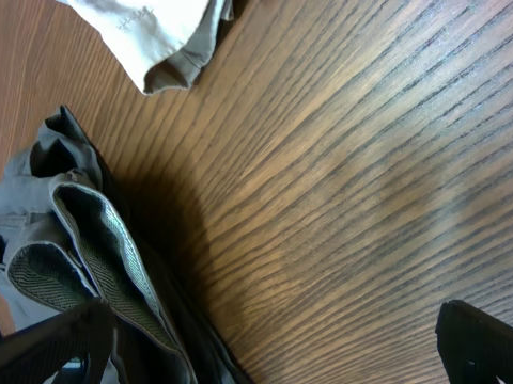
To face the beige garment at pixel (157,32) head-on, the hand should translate six centimetres left and seven centimetres up.
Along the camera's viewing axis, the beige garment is seventeen centimetres out.
